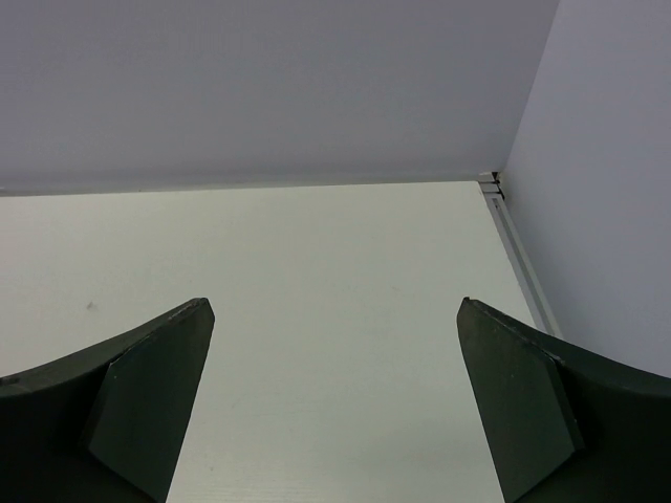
closer to camera (pixel (582,237) vs pixel (634,452)): pixel (634,452)
closer to camera (pixel (121,460) vs pixel (266,433)): pixel (121,460)
pixel (445,278) z-depth: 59 centimetres
d(pixel (438,340), pixel (601,40)): 41 centimetres
Euclidean distance pixel (266,433) to pixel (582,237): 46 centimetres
range pixel (445,278) to pixel (634,452): 55 centimetres
pixel (601,40) distance from lens: 48 centimetres
